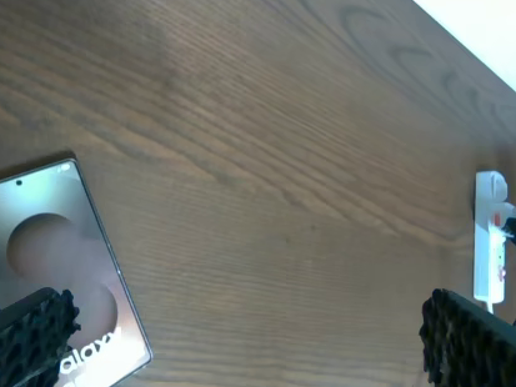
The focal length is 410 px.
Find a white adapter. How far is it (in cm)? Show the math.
Location: (494, 211)
Opposite edges: (496, 302), (499, 173)
Span in the image = √((499 − 496)² + (302 − 173)²) = 129 px
Actual span ≈ 20.8 cm
Depth = focal length × actual span / span in the image = 410 × 20.8 / 129 = 66.1 cm
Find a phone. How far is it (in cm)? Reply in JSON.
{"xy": [28, 217], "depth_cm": 26.8}
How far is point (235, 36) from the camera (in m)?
0.397
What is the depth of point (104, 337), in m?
0.285
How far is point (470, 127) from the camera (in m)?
0.685
